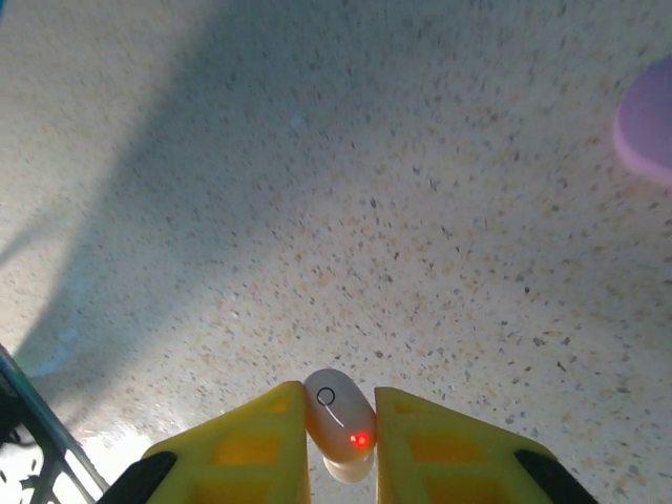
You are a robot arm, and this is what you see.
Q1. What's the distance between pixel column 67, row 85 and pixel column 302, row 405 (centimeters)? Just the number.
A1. 42.0

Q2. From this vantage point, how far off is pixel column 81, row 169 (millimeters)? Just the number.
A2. 347

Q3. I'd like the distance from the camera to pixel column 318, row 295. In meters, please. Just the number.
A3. 0.219

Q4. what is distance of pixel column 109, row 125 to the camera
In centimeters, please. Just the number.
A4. 33.1

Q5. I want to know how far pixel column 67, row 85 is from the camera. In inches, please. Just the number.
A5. 14.6

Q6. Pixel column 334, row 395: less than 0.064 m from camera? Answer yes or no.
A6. no

